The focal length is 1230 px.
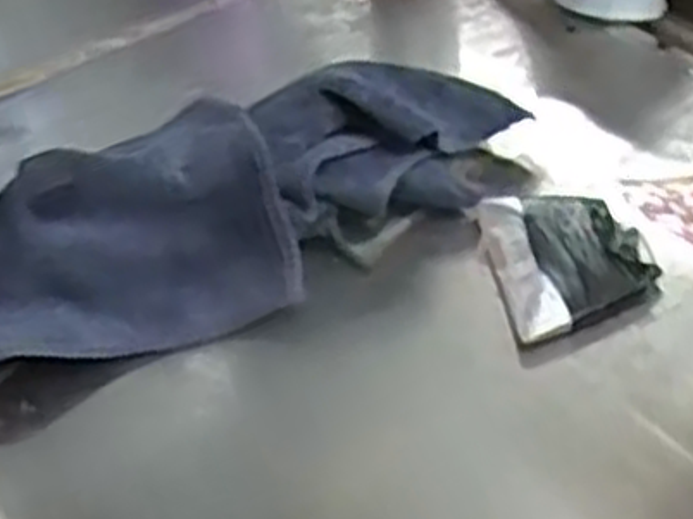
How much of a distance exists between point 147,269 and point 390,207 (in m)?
0.103

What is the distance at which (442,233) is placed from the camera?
51.7cm

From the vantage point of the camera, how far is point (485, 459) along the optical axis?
424 millimetres

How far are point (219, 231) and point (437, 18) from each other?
0.811ft

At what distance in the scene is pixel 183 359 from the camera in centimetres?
48.5

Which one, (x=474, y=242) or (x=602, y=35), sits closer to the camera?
(x=474, y=242)

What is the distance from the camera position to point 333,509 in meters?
0.418

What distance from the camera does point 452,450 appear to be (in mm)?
429

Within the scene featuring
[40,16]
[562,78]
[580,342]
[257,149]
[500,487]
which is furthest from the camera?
[40,16]

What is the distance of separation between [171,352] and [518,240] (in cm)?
14.5

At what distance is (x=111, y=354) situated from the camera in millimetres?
492

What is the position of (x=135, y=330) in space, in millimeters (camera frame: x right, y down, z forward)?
(-85, 28, 501)

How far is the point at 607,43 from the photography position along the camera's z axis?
2.020ft

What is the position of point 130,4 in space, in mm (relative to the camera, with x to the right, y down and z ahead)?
(-134, -158, 761)

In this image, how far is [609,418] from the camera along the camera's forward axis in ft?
1.410

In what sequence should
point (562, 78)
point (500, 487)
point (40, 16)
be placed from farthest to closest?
point (40, 16) → point (562, 78) → point (500, 487)

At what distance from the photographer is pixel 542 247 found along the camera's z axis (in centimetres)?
48.8

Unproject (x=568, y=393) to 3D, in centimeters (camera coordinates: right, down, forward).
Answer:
(7.9, 4.8, 44.1)

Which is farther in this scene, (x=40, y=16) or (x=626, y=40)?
(x=40, y=16)

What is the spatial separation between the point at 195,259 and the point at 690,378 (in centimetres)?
20.0

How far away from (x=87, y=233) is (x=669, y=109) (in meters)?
0.273

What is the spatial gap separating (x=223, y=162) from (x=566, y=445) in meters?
0.183

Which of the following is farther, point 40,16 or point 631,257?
point 40,16
